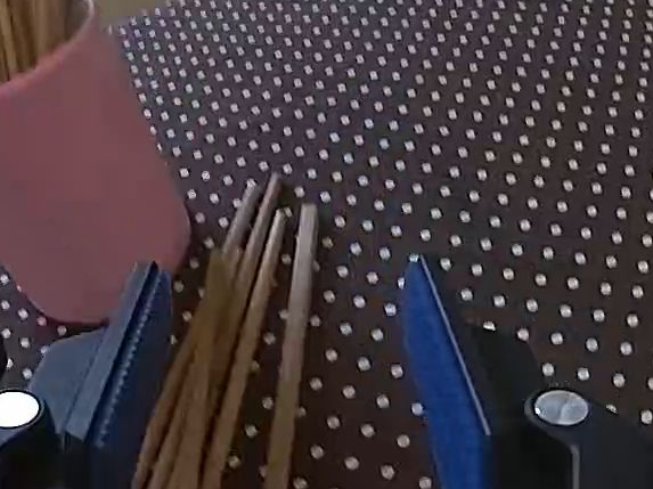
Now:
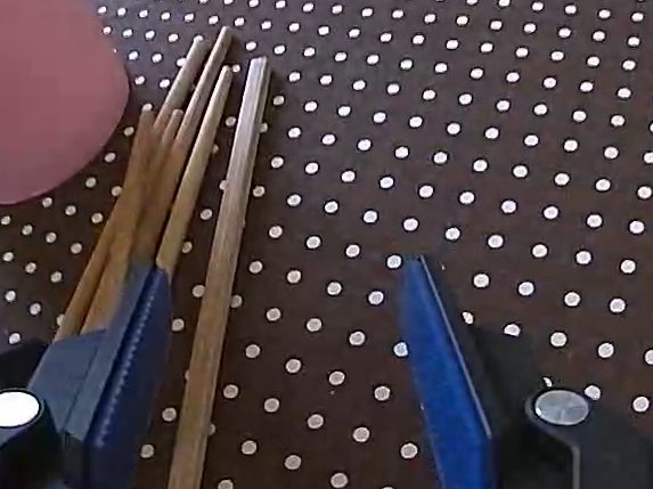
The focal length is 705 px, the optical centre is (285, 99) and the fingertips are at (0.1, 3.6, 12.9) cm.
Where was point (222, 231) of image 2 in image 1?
[286, 356]
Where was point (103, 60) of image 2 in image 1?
[174, 204]
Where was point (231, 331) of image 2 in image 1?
[298, 436]
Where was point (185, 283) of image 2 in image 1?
[255, 396]
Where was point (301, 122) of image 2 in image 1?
[348, 262]
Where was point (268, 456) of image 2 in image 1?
out of view
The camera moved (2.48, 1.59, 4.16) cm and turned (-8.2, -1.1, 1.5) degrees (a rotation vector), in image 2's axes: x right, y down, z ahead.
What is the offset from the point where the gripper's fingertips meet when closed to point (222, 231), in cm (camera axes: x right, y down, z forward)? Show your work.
In image 1: (286, 356)
Lens distortion: small
Without the rotation = (286, 356) rotated by (8.2, 1.1, -1.5) degrees = (304, 246)
Parallax in x = 304 - 222 = 82 px
Pixels from centre = 304 - 285 = 19 px
Depth = (focal length × move right - pixels from centre × move ahead) / parallax = (705 × 2.48 - 19 × 4.16) / 82 = (1748.4 - 79.04) / 82 = 1669.36 / 82 = 20.4 cm
Right of the camera = (x - centre x) × depth / focal length = (222 - 285) × 20.4 / 705 = -1.8 cm
Down from the camera = (y - centre y) × depth / focal length = (231 - 99) × 20.4 / 705 = 3.8 cm
From the fingertips = (right, down, depth) - fingertips = (-1.8, 3.8, 20.4) - (0.1, 3.6, 12.9) = (-1.9, 0.2, 7.5) cm
Between the fingers? no
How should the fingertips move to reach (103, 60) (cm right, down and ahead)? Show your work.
In image 1: (174, 204)
Lens distortion: small
Without the rotation = (174, 204) rotated by (8.2, 1.1, -1.5) degrees = (190, 105)
Parallax in x = 190 - 103 = 87 px
Pixels from centre = 190 - 285 = -95 px
Depth = (focal length × move right - pixels from centre × move ahead) / parallax = (705 × 2.48 - (-95) × 4.16) / 87 = (1748.4 - (-395.2)) / 87 = 2143.6 / 87 = 24.6 cm
Right of the camera ≈ -6.5 cm
Down from the camera ≈ -1.4 cm
From the fingertips = (right, down, depth) - fingertips = (-6.5, -1.4, 24.6) - (0.1, 3.6, 12.9) = (-6.6, -5.0, 11.7) cm
Between the fingers? no
